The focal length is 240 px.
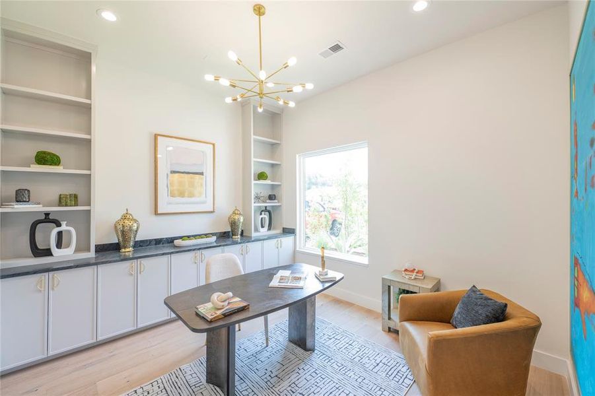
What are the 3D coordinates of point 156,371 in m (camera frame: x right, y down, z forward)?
(-1.21, 1.48, 2.06)

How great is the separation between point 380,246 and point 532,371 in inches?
64.2

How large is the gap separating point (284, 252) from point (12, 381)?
9.99 ft

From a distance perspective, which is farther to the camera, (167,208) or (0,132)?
(167,208)

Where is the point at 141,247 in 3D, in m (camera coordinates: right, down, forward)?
(-1.98, 0.62, 3.06)

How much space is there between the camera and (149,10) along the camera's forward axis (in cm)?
210

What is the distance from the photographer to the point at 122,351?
7.65 ft

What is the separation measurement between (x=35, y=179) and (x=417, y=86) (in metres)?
4.19

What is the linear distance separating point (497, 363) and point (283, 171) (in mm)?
3566

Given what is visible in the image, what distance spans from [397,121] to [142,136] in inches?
127

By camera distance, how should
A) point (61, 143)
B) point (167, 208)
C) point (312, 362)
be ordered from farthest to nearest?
point (167, 208), point (61, 143), point (312, 362)

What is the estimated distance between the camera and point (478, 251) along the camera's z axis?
2361mm

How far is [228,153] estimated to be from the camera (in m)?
4.00

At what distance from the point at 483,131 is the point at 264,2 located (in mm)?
2308

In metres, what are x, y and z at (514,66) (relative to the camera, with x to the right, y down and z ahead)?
(1.95, -1.18, 2.17)

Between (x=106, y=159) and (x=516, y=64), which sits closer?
(x=516, y=64)

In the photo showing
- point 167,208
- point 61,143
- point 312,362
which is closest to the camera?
point 312,362

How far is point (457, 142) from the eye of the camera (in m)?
2.48

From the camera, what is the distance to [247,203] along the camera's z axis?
403 centimetres

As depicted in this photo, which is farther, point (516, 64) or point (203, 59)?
point (203, 59)

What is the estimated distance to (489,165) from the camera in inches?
90.4

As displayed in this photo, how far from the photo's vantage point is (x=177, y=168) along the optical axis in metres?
3.39

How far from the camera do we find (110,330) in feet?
7.98
